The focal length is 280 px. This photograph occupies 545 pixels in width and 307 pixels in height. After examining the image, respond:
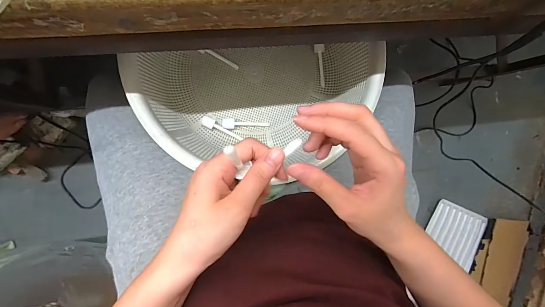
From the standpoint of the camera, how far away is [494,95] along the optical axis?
1153 millimetres

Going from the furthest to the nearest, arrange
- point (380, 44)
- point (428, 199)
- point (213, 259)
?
point (428, 199) → point (380, 44) → point (213, 259)

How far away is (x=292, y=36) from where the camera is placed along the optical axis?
29.0 cm

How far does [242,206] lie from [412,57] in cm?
105.8

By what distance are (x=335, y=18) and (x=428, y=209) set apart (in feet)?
3.481

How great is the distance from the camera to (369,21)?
275 mm

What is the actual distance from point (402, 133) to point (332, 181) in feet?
0.876

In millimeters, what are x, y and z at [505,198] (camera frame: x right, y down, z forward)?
(993, 193, 1188)

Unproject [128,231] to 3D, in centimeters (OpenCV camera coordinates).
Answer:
(-17.3, 9.4, 33.4)

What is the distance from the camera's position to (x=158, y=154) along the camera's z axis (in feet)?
1.227

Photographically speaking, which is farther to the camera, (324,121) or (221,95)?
(221,95)

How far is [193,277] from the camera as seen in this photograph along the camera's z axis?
20.2 cm

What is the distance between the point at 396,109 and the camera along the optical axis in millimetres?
446

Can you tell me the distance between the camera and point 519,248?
1155 millimetres

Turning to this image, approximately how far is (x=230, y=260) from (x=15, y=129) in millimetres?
845

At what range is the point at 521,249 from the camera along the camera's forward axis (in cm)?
116.4

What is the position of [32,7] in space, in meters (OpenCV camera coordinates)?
(-0.166, -0.101, 0.193)

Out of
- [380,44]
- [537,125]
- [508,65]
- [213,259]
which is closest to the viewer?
[213,259]

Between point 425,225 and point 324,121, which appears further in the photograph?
point 425,225

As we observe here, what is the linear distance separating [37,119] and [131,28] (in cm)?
78.9

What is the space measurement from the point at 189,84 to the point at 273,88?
0.146 metres

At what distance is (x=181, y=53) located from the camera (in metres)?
0.464

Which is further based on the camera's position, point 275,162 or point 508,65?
point 508,65
